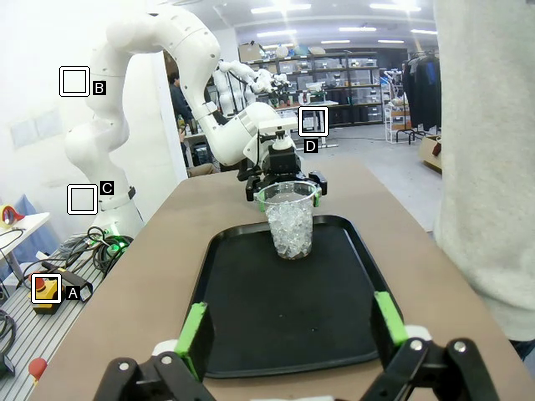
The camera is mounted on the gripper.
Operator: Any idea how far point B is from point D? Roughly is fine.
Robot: I get 4.5 m.
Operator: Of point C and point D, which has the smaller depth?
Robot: It's point C.
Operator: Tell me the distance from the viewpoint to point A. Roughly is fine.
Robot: Approximately 0.6 m.
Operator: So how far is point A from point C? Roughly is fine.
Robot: Around 1.7 m.
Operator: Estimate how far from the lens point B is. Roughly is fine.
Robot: 1.7 m from the camera.
